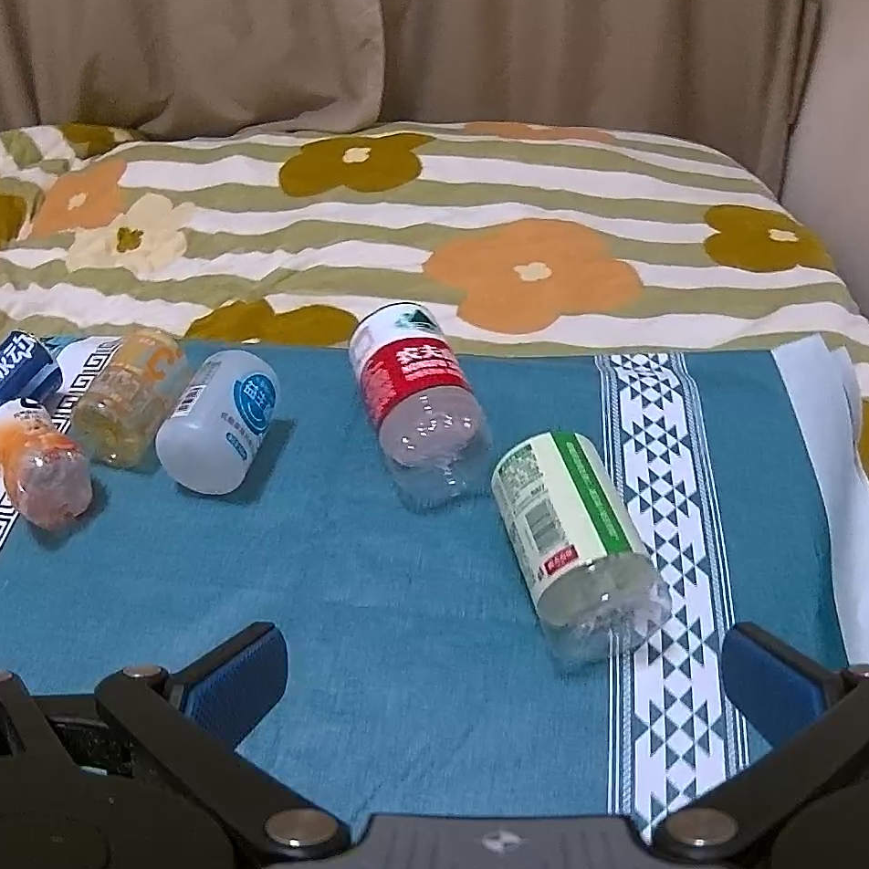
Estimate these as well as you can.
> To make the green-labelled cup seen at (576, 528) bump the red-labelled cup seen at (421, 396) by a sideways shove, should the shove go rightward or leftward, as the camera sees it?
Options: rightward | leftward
leftward
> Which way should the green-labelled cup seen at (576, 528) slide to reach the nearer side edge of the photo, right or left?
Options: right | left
right
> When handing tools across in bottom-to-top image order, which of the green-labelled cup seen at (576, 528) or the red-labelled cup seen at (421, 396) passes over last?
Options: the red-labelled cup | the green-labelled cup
the red-labelled cup
